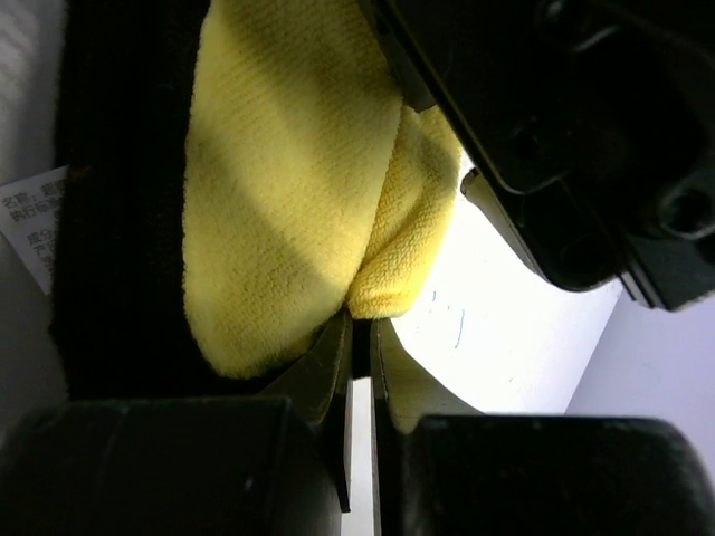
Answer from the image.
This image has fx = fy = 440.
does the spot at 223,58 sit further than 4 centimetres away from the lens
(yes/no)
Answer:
Yes.
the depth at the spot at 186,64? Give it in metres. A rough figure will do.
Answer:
0.08 metres.
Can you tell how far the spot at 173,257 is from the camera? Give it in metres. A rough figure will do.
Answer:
0.09 metres.
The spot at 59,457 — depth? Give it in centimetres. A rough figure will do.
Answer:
3 centimetres.
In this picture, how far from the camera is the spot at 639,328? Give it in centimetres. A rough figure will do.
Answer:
68 centimetres.
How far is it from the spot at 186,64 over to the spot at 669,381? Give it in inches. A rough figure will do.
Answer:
29 inches.
